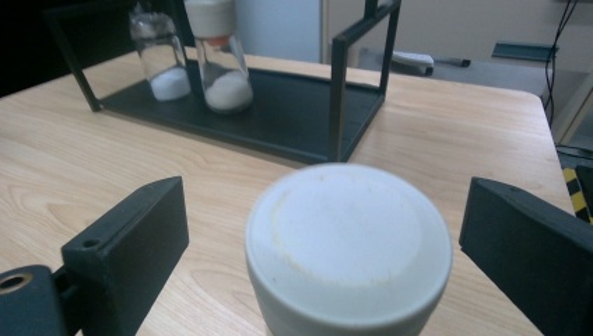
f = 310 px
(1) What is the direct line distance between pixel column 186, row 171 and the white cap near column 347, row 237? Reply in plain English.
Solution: About 32.7 cm.
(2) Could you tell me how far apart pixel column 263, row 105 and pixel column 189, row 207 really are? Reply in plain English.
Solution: Somewhere around 21.9 cm.
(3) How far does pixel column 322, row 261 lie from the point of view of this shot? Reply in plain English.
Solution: 8.9 cm or so.
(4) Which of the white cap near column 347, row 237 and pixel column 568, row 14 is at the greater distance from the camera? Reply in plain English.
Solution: Looks like pixel column 568, row 14.
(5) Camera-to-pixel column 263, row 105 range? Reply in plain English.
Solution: Roughly 48.4 cm.
